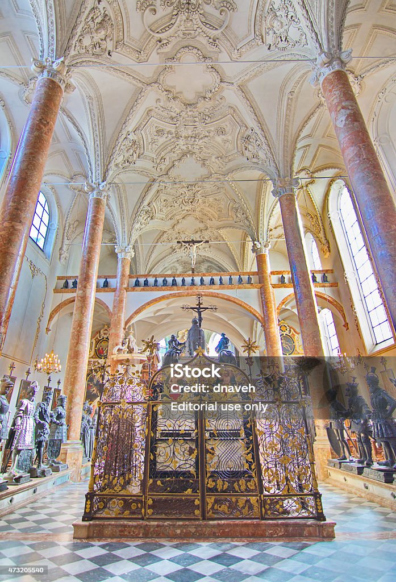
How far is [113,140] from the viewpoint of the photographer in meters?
11.2

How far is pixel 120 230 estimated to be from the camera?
15.0m

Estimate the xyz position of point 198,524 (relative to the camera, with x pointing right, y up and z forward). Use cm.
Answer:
(1, -257, 352)

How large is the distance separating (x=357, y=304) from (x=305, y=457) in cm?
996

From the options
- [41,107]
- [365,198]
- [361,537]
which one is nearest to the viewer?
[361,537]

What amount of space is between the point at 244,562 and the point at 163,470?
1651 mm

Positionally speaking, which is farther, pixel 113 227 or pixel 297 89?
pixel 113 227

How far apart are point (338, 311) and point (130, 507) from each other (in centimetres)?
1195

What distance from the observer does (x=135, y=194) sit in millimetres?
14984

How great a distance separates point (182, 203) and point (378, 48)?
9.77 m

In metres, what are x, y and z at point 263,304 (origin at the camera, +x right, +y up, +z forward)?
(2.88, -0.58, 13.96)

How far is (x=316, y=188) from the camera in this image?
14.1 metres

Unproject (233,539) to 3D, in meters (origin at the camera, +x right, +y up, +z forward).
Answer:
(0.38, -2.67, 3.43)

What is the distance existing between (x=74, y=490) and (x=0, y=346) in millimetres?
3725

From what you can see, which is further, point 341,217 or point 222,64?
point 341,217

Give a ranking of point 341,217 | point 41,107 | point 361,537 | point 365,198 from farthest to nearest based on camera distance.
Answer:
point 341,217
point 41,107
point 365,198
point 361,537

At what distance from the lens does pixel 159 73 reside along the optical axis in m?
10.6

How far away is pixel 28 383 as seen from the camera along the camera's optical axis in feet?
39.0

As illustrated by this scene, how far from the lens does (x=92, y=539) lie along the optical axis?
3439mm

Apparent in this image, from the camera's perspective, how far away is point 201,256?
21.0 metres

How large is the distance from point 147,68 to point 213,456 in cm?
1156

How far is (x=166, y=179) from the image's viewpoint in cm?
1463

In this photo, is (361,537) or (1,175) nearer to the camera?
(361,537)
